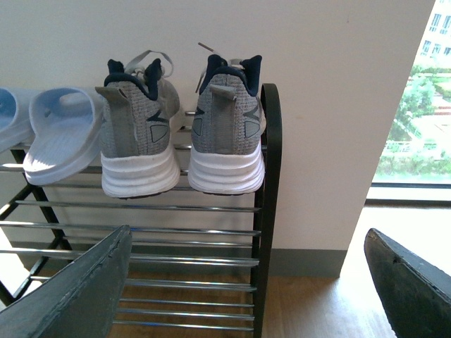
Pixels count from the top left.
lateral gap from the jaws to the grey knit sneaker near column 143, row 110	8.6cm to the left
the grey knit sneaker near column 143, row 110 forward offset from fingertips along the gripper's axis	18.2cm
